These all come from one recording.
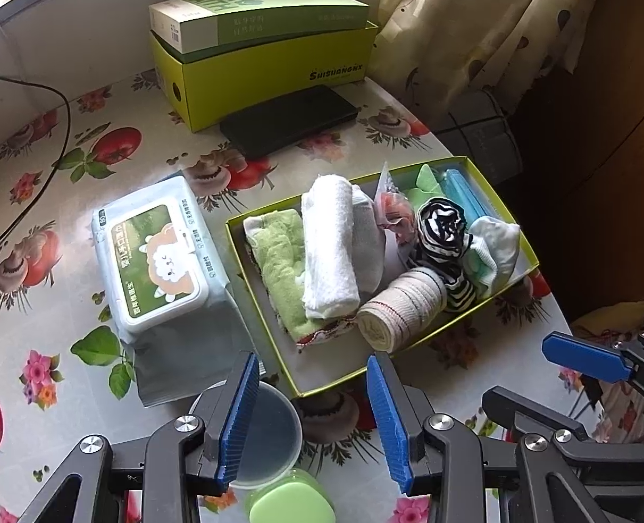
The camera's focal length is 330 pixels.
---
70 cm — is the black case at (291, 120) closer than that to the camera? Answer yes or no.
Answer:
yes
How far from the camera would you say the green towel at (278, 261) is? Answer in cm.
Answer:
Approximately 24.2 cm.
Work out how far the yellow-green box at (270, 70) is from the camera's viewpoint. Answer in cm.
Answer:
Depth: 34.0 cm.
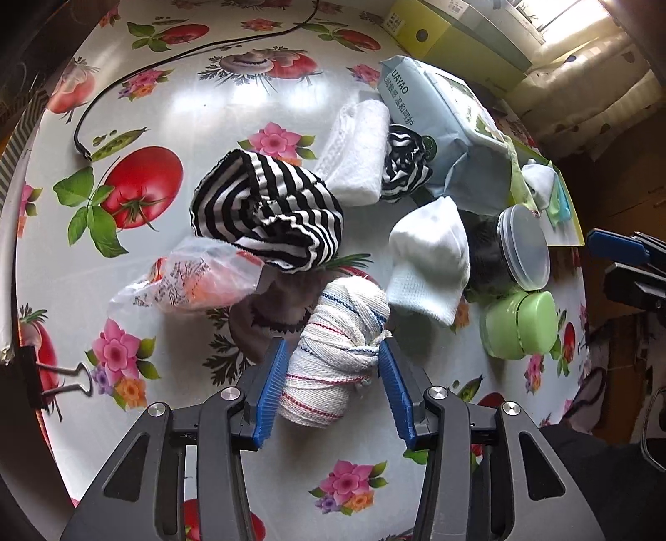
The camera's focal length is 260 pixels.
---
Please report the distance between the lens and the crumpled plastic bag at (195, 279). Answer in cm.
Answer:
The camera is 9.7 cm from the crumpled plastic bag at (195, 279).
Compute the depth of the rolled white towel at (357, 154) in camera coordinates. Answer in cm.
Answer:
The rolled white towel at (357, 154) sits about 15.6 cm away.
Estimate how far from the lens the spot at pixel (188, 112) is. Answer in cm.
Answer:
About 15.3 cm from the camera.
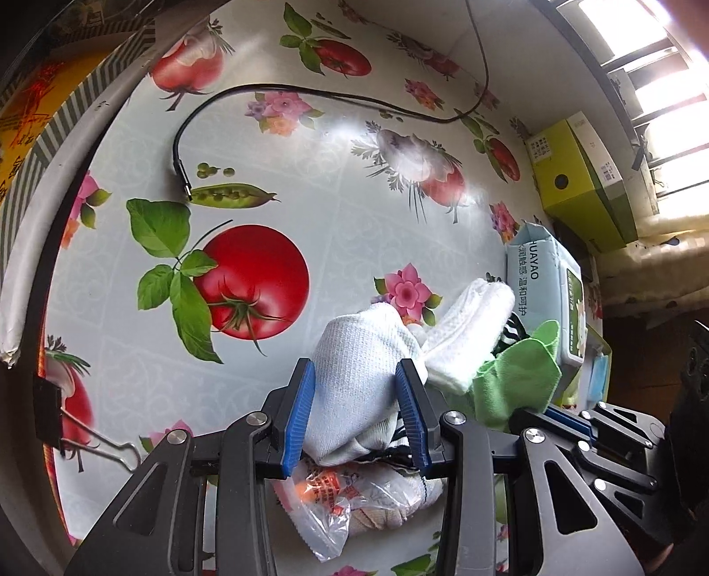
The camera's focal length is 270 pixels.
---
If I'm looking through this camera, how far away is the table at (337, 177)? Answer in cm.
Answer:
Estimated at 18.2 cm.
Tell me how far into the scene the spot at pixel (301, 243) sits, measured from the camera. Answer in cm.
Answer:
Looks like 16.5 cm.
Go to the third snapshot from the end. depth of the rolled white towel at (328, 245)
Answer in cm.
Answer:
It's roughly 21.8 cm from the lens.
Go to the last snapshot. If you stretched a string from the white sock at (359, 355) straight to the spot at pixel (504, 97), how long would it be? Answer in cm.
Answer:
It's about 48.4 cm.
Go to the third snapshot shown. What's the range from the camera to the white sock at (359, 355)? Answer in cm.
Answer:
It's about 12.1 cm away.
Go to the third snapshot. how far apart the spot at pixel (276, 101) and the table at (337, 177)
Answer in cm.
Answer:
Best guess: 8.6 cm.
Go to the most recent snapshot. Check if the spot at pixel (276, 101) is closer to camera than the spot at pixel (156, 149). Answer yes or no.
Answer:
no
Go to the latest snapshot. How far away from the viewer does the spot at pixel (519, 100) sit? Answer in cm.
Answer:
30.6 cm, roughly.
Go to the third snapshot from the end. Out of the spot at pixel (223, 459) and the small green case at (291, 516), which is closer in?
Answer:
I'd say the spot at pixel (223, 459).
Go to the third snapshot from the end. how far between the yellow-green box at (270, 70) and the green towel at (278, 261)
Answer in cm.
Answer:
I get 25.1 cm.
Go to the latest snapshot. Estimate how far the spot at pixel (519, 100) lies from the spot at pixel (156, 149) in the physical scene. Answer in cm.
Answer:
Around 50.8 cm, point to point.
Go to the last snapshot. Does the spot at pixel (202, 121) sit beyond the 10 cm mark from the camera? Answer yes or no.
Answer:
yes
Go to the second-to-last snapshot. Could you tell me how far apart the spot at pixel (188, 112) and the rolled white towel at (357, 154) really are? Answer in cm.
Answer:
About 14.5 cm, straight-line.
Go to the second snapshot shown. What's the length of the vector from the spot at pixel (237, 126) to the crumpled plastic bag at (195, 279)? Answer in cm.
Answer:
~13.8 cm
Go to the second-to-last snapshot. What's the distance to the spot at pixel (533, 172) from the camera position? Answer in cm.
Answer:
It's about 22.5 cm away.
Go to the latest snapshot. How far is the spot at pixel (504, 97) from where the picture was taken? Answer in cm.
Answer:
Looks like 31.4 cm.
